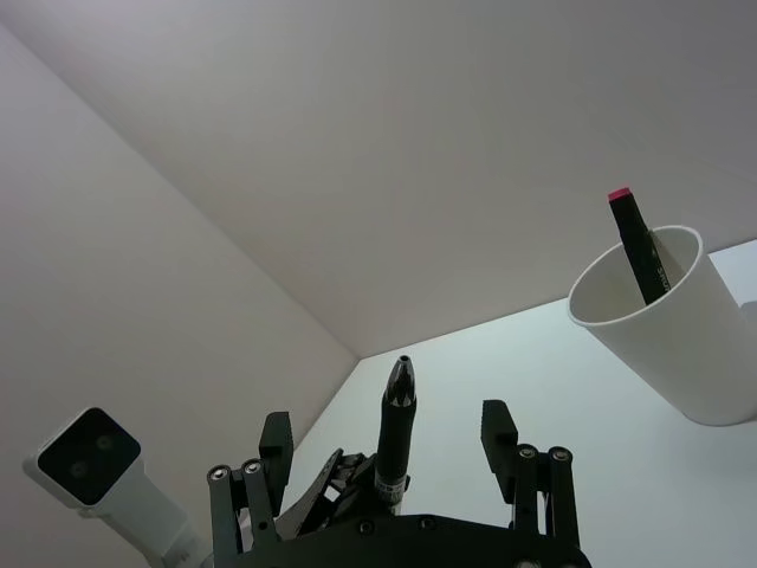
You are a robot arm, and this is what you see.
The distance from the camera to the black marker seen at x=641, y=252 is 0.303 meters.
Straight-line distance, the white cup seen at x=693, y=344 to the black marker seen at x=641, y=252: 0.068 meters.
